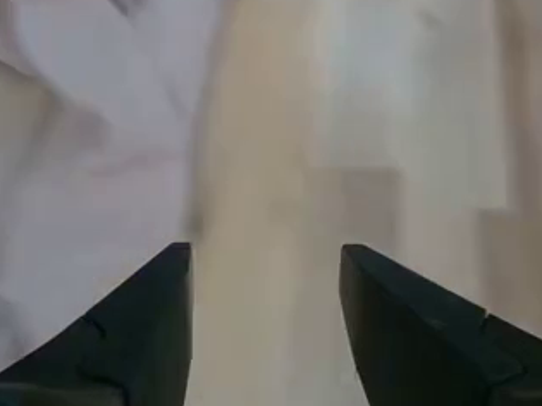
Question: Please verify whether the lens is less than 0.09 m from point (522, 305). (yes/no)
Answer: No.

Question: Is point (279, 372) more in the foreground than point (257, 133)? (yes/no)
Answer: Yes.

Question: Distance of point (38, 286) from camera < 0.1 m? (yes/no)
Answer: No.

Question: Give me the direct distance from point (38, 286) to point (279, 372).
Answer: Approx. 0.108 m.

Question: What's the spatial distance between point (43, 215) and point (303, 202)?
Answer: Approx. 0.121 m.

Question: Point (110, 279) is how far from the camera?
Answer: Approx. 0.239 m.

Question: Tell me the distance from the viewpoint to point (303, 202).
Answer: Approx. 0.266 m.

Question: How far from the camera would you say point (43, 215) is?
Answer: Approx. 0.253 m.

